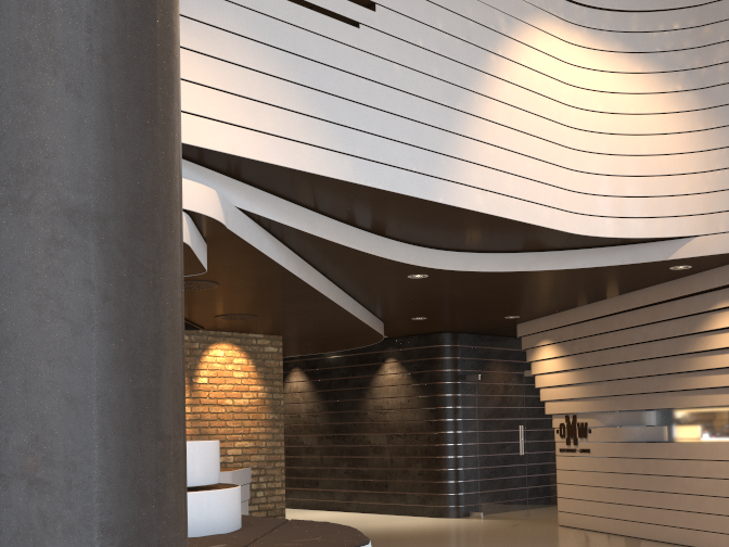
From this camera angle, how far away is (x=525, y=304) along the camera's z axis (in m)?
11.2

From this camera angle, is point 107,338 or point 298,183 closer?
point 107,338

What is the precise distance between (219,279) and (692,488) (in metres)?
5.43

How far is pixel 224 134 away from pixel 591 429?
7.44 meters

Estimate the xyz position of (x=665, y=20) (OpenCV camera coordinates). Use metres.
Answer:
(2.60, -2.16, 8.65)

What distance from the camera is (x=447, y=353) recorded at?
13907 millimetres

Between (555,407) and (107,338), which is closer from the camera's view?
(107,338)

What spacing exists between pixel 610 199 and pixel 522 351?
5.22 meters

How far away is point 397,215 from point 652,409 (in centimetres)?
534

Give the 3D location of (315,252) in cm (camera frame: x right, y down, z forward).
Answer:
(-39, -16, 768)

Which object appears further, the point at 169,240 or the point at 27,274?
the point at 169,240

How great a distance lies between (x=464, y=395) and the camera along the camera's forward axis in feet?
45.7

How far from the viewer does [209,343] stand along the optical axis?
11.4 metres

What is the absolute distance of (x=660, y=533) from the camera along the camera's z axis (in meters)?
10.2

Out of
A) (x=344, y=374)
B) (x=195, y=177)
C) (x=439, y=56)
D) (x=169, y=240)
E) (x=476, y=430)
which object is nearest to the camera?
(x=169, y=240)

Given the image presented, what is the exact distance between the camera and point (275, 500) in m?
11.8

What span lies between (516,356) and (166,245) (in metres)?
12.6

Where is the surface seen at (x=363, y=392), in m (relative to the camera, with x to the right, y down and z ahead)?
(-0.01, 1.86, 14.89)

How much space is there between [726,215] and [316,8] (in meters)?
4.02

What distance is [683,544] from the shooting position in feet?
32.1

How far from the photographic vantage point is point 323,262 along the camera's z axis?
26.6 ft

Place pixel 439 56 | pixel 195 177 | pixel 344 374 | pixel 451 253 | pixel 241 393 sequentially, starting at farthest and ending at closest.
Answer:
1. pixel 344 374
2. pixel 241 393
3. pixel 451 253
4. pixel 439 56
5. pixel 195 177

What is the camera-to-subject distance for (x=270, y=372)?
12.0m
